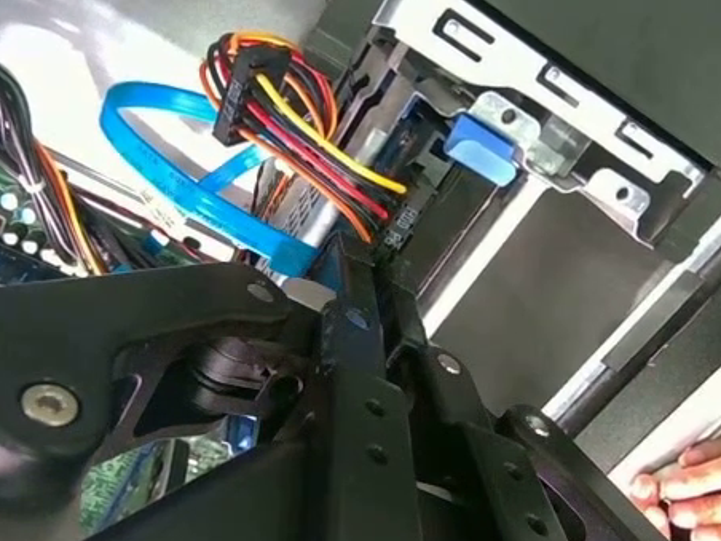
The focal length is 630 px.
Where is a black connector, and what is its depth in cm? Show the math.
Position in the image: (262, 59)
Opposite edges: (229, 144), (268, 47)
Apparent size = sqrt((268 - 229)^2 + (144 - 47)^2) = 105 px
Actual size ≈ 2.5 cm
Depth = focal length * actual size / apparent size = 630 * 2.5 / 105 = 15.0 cm
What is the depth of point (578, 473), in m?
0.113
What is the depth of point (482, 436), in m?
0.104
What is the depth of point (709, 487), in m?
0.389
